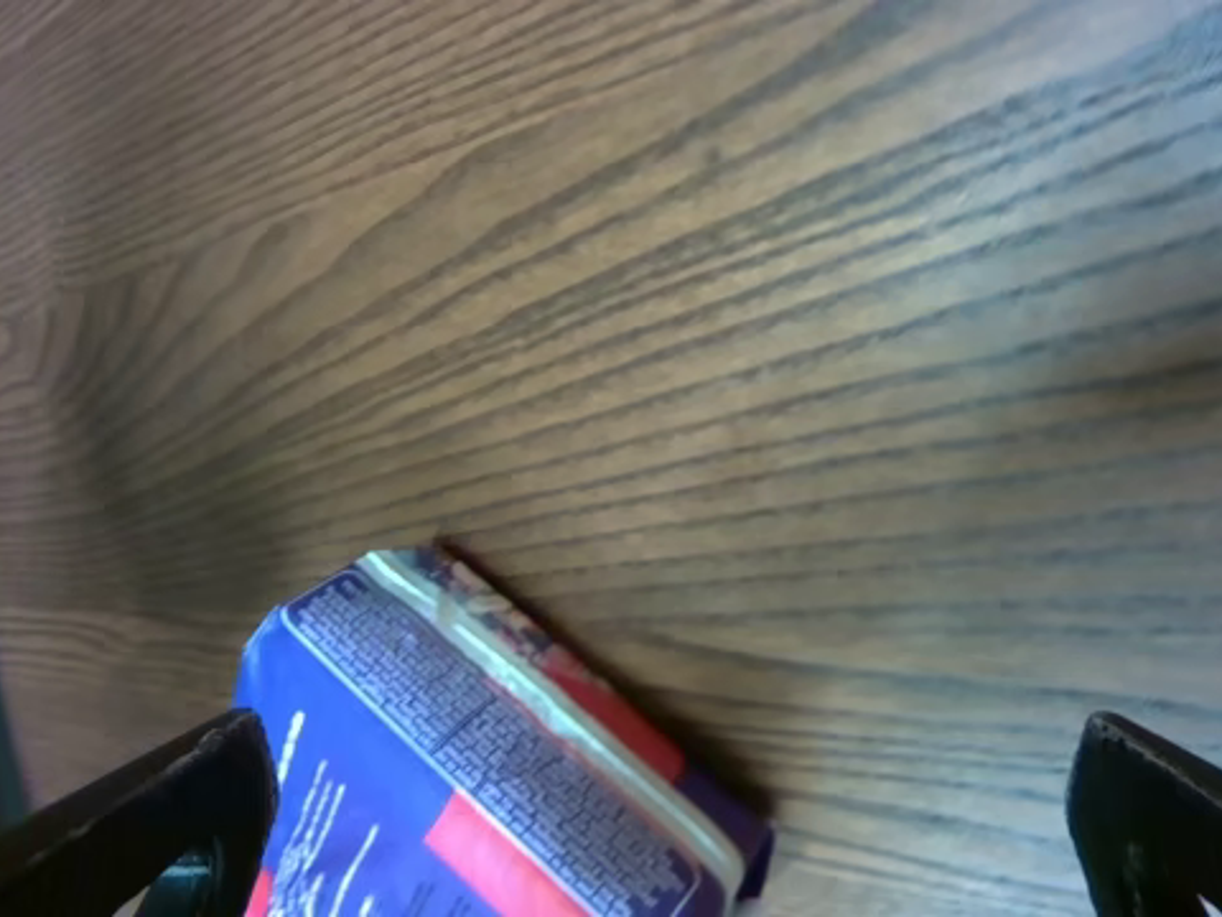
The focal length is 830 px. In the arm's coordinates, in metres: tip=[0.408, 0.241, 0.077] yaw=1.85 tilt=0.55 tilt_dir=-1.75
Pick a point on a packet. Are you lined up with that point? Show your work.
Packet: at (490, 793)
Spot straight below the gripper: (868, 556)
Offset right in the picture ≈ -0.060 m
Offset up in the picture ≈ -0.045 m
Picture right, in the arm's axes = (cos(yaw), sin(yaw)) = (cos(1.85), sin(1.85)) = (-0.276, 0.961)
Picture up, in the arm's axes = (-sin(yaw), cos(yaw)) = (-0.961, -0.276)
Move = offset right × picture right + offset up × picture up = -0.060 × (-0.276, 0.961) + (-0.045) × (-0.961, -0.276) = (0.060, -0.045) m
Goal = tip + move = (0.408, 0.241) + (0.060, -0.045) = (0.468, 0.196) m
Distance to move = √(0.060² + (-0.045)²) = 0.075 m
Lined up (within 0.02 m)? 0.075 ≥ 0.02, so no
